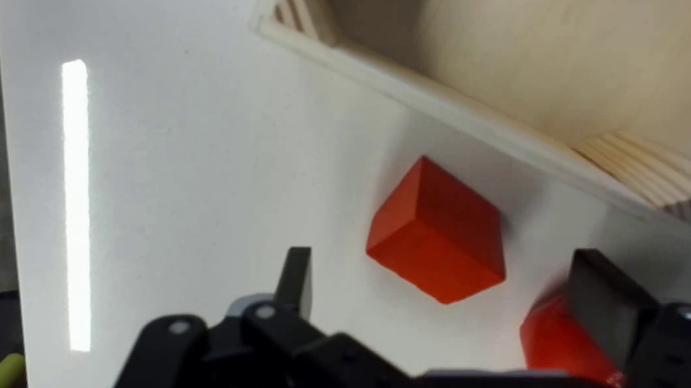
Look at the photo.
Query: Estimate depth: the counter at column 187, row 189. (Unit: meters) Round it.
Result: 0.19 meters
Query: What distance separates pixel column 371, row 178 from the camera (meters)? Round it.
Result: 0.19 meters
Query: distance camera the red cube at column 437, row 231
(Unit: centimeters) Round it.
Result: 15 centimeters
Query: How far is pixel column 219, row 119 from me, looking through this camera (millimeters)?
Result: 182 millimeters
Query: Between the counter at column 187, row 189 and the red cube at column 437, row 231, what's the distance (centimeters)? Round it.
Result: 10 centimeters
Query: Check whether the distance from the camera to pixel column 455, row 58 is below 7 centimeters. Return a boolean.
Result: false
